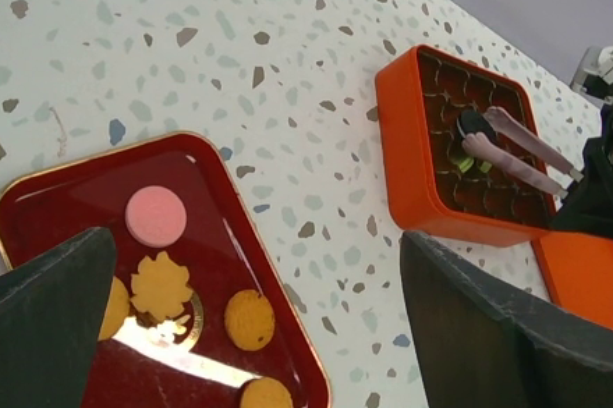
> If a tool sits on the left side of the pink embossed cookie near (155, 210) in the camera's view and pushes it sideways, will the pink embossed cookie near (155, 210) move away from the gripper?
no
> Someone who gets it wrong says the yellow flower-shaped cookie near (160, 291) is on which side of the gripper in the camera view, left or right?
right
